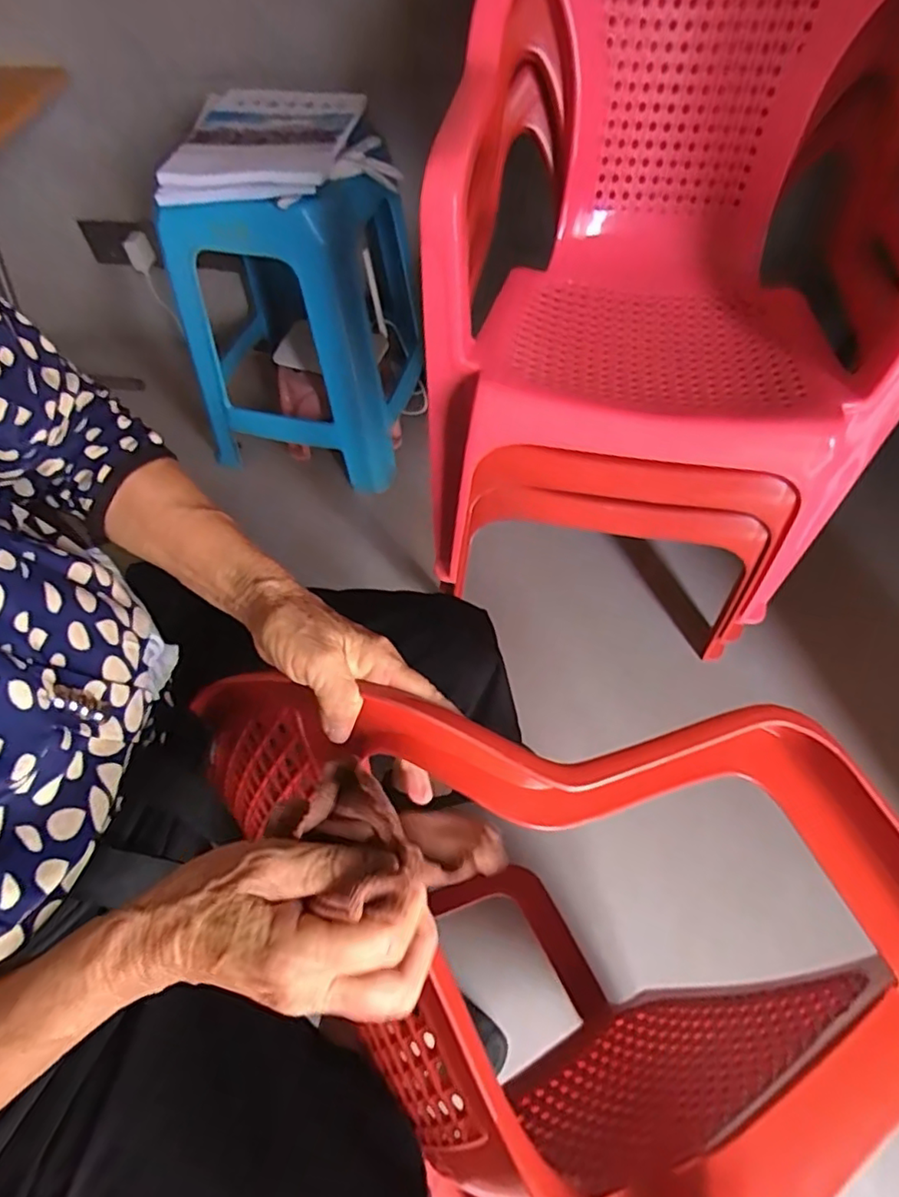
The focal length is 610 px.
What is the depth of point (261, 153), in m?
0.829
